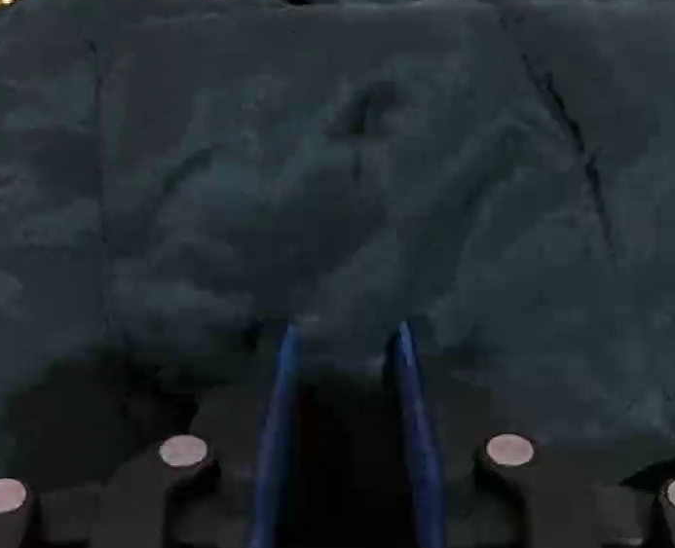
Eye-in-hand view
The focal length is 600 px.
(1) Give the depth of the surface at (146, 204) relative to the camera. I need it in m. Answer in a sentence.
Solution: The depth of the surface at (146, 204) is 0.119 m.
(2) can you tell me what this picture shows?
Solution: a dark gripper with two blue strips and pale pinkish round spots is pointed at a wrinkled, dark grey surface.
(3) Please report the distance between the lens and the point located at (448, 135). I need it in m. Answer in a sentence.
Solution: The camera sees the point located at (448, 135) at a depth of 0.121 m.
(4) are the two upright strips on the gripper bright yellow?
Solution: no, they're blue
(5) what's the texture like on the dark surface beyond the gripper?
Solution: it looks uneven and rumpled, with soft creases and a few darker lines.
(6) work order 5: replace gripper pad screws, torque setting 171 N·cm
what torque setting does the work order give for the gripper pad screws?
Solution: the work order gives a torque setting of 171 N·cm.
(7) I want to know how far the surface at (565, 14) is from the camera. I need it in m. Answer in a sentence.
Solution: The camera is separated from the surface at (565, 14) by 0.136 m.
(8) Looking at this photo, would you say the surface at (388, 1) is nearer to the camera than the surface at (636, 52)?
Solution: No.
